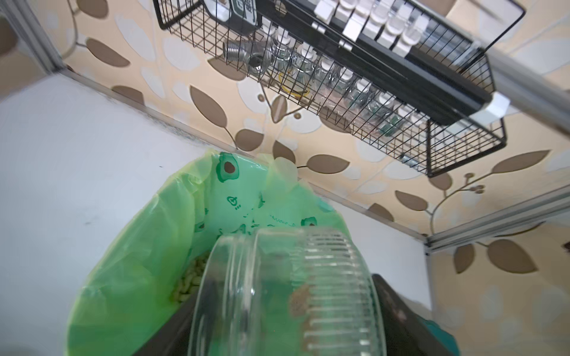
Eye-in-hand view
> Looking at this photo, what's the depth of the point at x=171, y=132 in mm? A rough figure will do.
550
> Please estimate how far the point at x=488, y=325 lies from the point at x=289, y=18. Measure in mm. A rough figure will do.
675
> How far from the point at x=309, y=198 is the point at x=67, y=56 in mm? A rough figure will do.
709
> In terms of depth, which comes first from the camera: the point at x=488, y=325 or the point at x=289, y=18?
point at x=289, y=18
